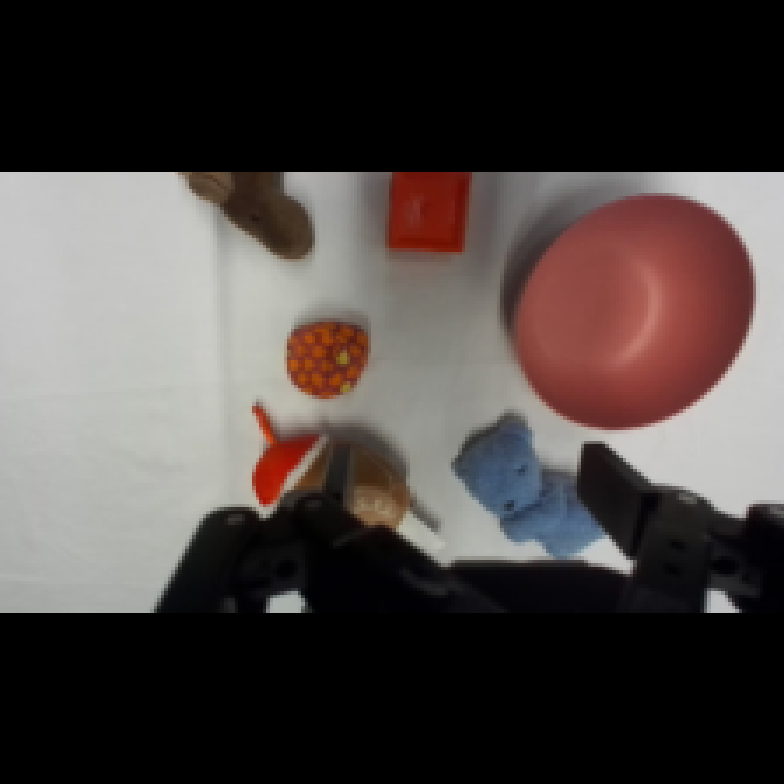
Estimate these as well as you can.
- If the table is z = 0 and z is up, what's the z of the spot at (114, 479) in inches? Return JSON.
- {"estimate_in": 0.0}
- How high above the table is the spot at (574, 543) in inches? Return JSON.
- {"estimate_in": 2.0}
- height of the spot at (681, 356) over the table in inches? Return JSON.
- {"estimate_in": 1.3}
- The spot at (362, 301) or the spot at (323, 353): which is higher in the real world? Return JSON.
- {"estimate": "spot at (323, 353)"}
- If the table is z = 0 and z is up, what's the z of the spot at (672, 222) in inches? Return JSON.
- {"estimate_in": 1.7}
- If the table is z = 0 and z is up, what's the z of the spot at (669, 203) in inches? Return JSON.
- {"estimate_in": 2.3}
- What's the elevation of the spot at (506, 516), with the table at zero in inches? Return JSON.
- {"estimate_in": 1.5}
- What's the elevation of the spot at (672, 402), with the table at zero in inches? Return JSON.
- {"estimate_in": 2.0}
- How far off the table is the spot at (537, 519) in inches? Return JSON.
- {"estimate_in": 2.0}
